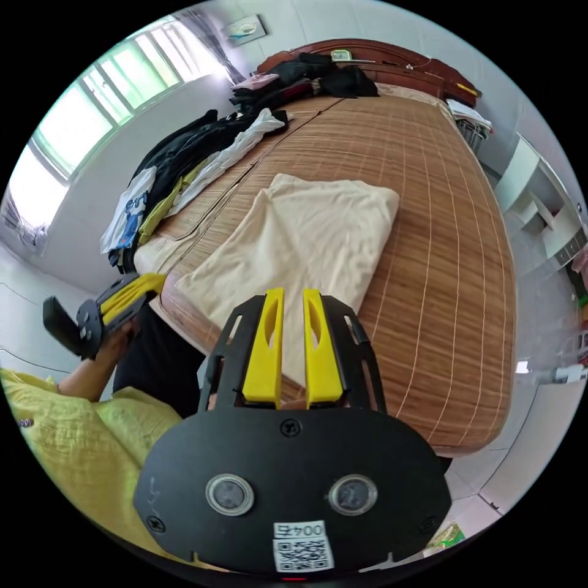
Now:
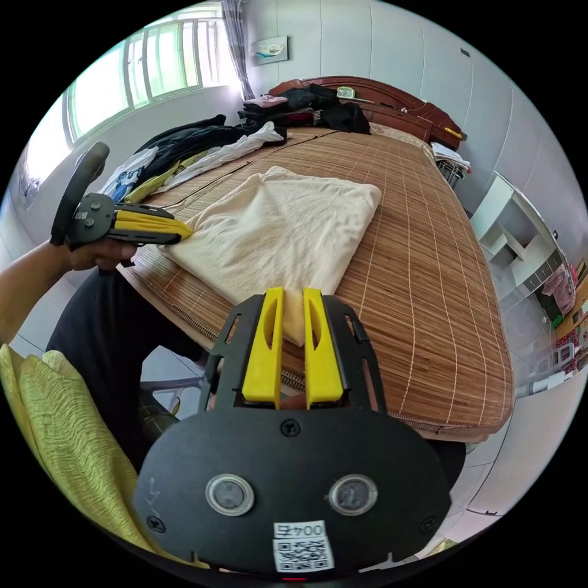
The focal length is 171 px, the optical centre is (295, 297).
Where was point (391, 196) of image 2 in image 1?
[411, 190]
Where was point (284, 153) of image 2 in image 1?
[288, 144]
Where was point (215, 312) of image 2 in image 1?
hidden
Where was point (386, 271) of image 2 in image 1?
[399, 306]
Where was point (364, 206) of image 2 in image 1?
[379, 222]
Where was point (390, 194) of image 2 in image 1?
[411, 187]
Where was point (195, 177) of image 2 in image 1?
[202, 192]
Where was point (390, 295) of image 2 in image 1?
[398, 335]
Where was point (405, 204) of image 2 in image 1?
[427, 200]
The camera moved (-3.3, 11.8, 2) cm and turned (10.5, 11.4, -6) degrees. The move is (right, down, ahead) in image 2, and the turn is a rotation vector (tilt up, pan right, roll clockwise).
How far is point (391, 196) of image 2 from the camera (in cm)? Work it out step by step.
In image 1: (411, 190)
Lens distortion: too large to triangulate
Estimated depth ≈ 39.5 cm
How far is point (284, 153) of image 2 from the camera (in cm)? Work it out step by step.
In image 1: (288, 144)
Lens distortion: too large to triangulate
Estimated depth ≈ 56.5 cm
